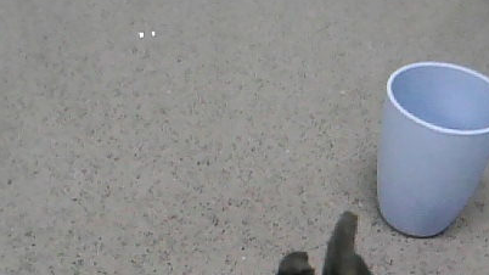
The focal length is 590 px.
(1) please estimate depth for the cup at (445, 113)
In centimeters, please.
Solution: 42.0 cm.
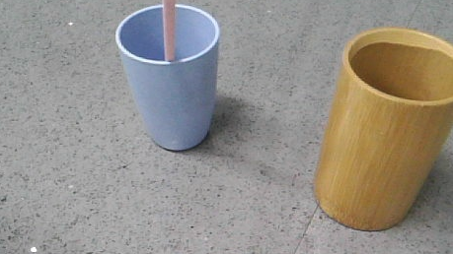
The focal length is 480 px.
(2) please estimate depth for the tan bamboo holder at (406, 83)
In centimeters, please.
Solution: 35.5 cm.
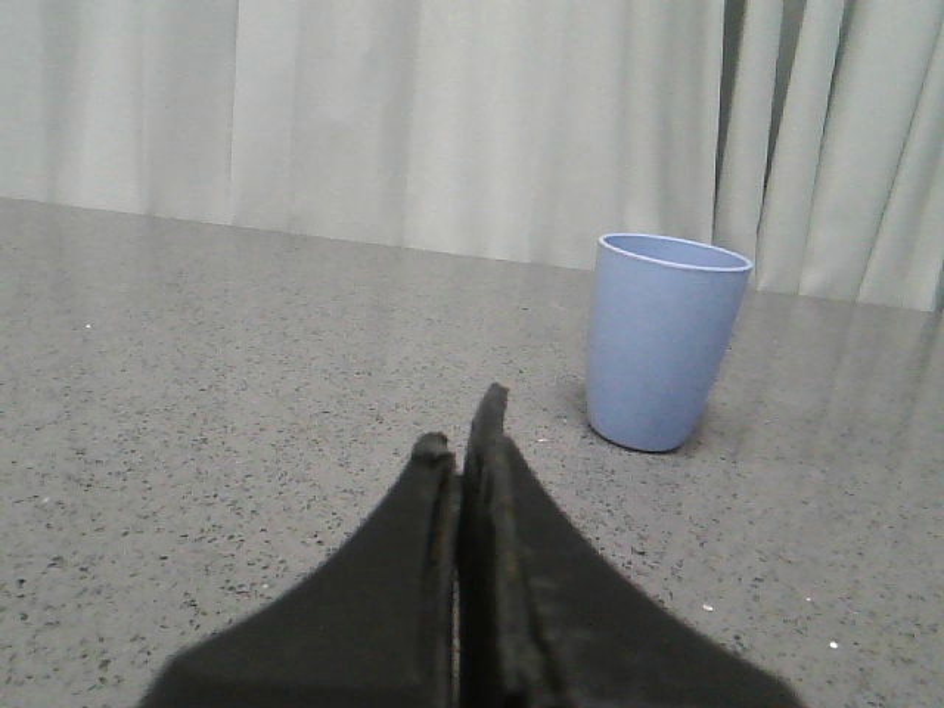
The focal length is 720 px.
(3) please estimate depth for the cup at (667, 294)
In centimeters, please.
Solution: 34.8 cm.
